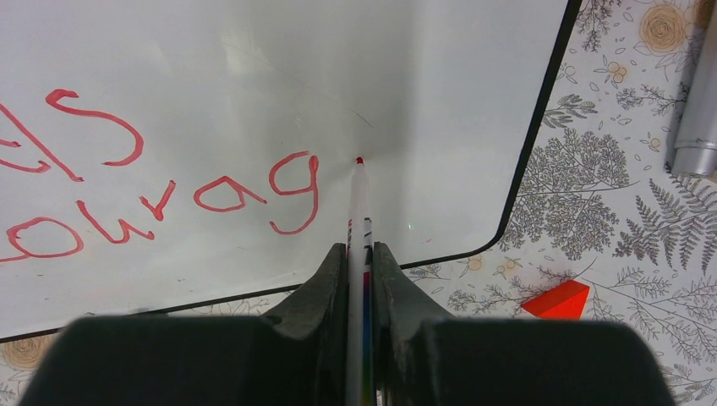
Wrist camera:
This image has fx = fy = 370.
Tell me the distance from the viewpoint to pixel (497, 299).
30.1 cm.

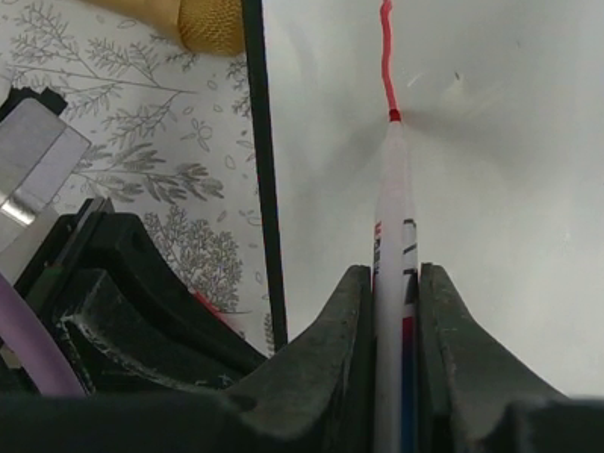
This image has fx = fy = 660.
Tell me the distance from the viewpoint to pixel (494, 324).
21.9 cm.

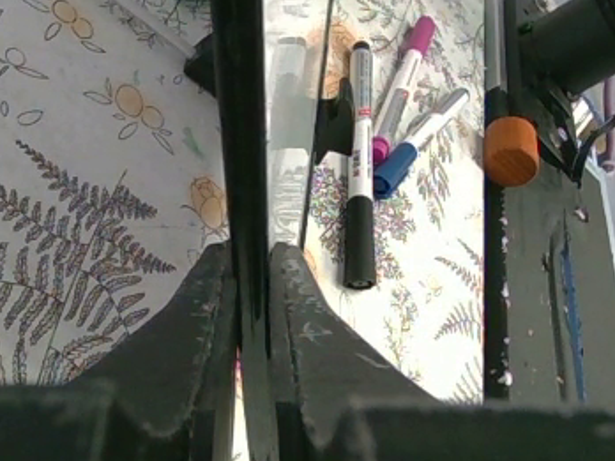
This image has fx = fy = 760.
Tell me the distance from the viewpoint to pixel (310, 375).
8.4 cm.

